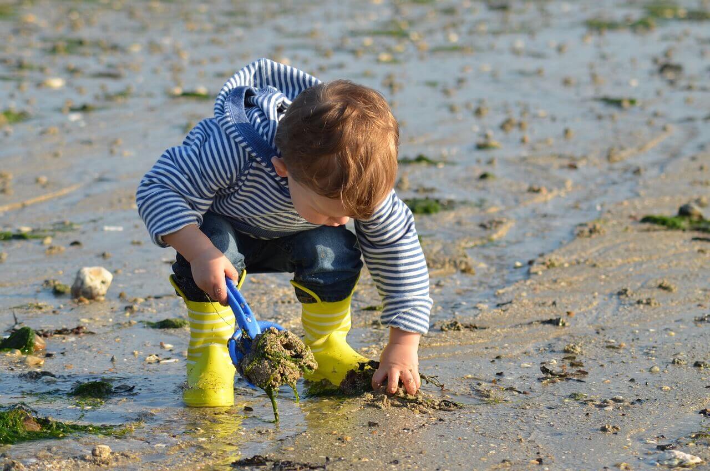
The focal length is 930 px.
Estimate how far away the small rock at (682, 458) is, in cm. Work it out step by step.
Edge pixels: (656, 460), (703, 460)
Physical size ≈ 14.4 cm
Size in the image = 703 - 656 = 47 px
Depth = focal length · physical size / size in the image = 930 · 14.4 / 47 = 284.9 cm
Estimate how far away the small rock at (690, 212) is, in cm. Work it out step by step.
Edge pixels: (677, 210), (703, 216)
Physical size ≈ 16.9 cm
Size in the image = √((703 - 677)² + (216 - 210)²) = 27 px
Depth = focal length · physical size / size in the image = 930 · 16.9 / 27 = 582.1 cm
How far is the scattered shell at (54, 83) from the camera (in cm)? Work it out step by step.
Edge pixels: (43, 83), (65, 83)
Physical size ≈ 23.9 cm
Size in the image = 65 - 43 = 22 px
Depth = focal length · physical size / size in the image = 930 · 23.9 / 22 = 1010.3 cm
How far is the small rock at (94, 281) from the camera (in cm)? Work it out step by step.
Edge pixels: (72, 283), (111, 283)
Physical size ≈ 18.7 cm
Size in the image = 111 - 72 = 39 px
Depth = focal length · physical size / size in the image = 930 · 18.7 / 39 = 445.9 cm
